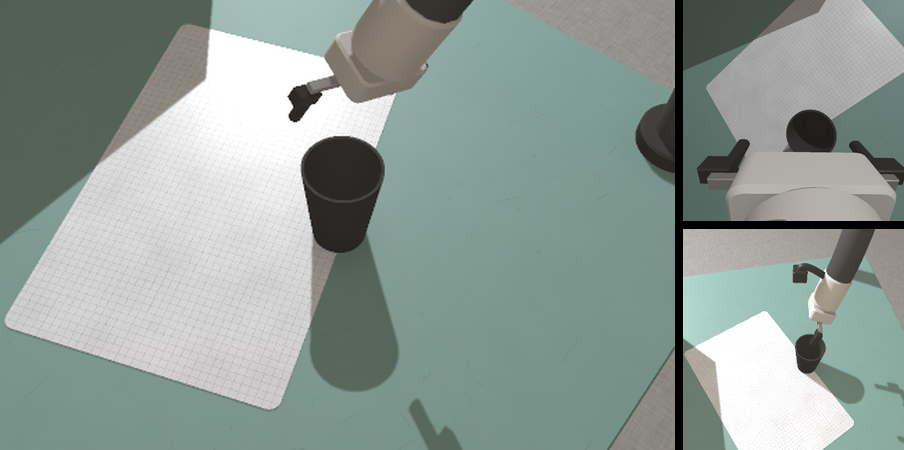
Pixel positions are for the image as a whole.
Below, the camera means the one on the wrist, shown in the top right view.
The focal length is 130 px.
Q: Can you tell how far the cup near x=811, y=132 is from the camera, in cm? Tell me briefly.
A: The cup near x=811, y=132 sits 32 cm from the camera.
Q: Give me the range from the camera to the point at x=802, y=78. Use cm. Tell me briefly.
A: The range from the camera to the point at x=802, y=78 is 32 cm.
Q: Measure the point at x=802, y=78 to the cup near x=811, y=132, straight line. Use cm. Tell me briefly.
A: The cup near x=811, y=132 lies at a distance from the point at x=802, y=78 of about 13 cm.
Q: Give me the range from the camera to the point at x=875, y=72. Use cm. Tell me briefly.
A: From where the picture was taken, the point at x=875, y=72 is about 28 cm away.
